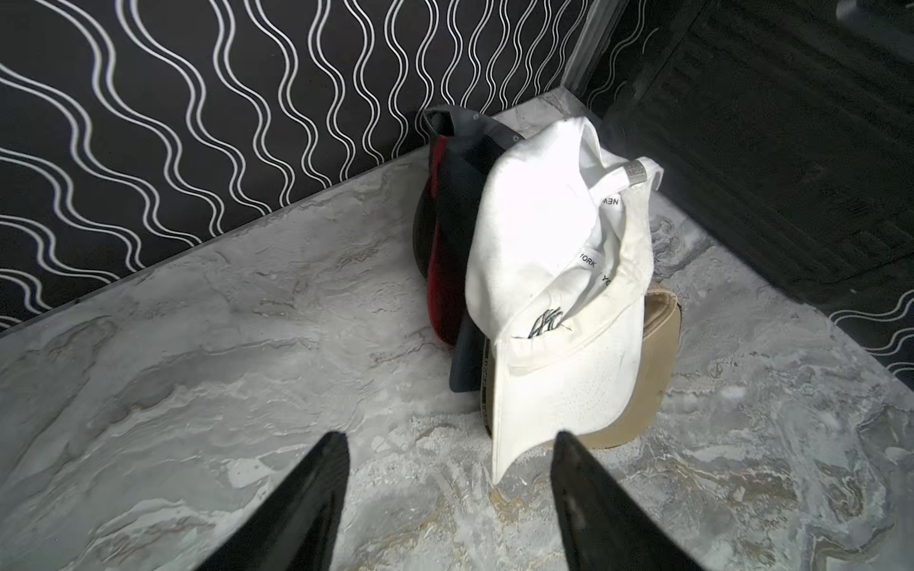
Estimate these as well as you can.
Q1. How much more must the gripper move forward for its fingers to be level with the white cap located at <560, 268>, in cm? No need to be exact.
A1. 12

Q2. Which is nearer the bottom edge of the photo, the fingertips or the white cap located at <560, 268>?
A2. the fingertips

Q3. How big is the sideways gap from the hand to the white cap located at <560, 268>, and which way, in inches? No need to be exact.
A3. 3 right

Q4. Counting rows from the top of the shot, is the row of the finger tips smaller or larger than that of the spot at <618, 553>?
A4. smaller

